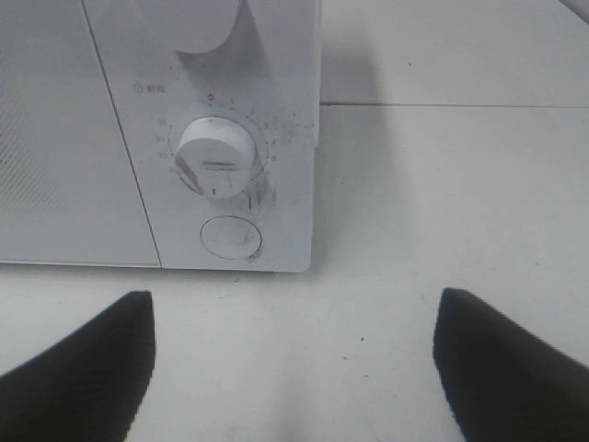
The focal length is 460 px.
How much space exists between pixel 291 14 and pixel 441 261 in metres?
0.21

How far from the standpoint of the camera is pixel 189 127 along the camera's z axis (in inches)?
8.70

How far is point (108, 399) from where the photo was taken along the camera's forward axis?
9.2cm

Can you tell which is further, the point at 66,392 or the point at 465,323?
the point at 465,323

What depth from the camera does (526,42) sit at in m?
0.64

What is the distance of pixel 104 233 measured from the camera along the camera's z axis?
10.94 inches

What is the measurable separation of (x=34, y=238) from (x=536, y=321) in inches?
12.32

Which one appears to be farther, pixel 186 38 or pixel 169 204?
pixel 169 204

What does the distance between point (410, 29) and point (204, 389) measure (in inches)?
23.57

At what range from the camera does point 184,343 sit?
27.2cm

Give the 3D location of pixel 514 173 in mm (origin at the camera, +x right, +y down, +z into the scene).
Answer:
(194, -25, 408)

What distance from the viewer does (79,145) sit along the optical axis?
236mm

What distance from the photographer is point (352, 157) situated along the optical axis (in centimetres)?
42.4

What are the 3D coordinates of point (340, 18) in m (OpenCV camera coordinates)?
(0.071, -0.282, 0.709)

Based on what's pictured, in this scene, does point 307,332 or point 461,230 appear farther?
point 461,230

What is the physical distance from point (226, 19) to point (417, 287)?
211 millimetres

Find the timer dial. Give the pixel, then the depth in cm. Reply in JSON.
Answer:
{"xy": [216, 157], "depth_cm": 21.5}

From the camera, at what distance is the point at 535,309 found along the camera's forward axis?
0.963ft
